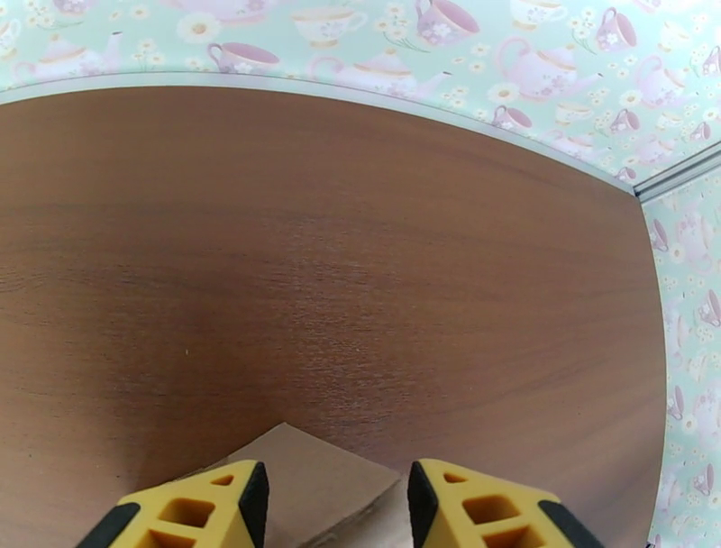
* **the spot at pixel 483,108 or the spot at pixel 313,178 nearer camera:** spot at pixel 313,178
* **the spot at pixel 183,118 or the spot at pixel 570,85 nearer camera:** spot at pixel 183,118
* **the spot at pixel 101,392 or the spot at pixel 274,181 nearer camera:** spot at pixel 101,392
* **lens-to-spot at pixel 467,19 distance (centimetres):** 25.6
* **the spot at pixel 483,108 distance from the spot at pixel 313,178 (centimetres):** 24.4
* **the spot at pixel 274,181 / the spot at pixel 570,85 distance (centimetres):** 35.0
